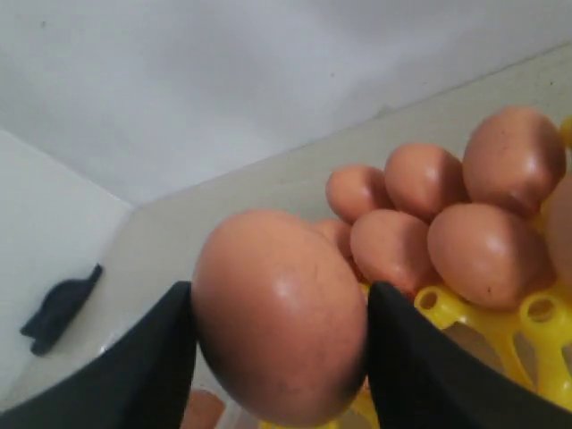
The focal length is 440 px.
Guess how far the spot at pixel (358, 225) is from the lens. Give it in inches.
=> Maybe 9.0 inches.
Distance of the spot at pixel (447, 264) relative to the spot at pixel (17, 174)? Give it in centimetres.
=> ~101.5 centimetres
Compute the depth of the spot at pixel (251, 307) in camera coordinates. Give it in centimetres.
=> Approximately 9.2 centimetres.
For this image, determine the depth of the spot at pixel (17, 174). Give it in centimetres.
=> It's 96.3 centimetres away.
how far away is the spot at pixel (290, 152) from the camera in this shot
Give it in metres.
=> Roughly 0.563 metres from the viewpoint.
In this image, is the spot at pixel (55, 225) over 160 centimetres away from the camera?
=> no
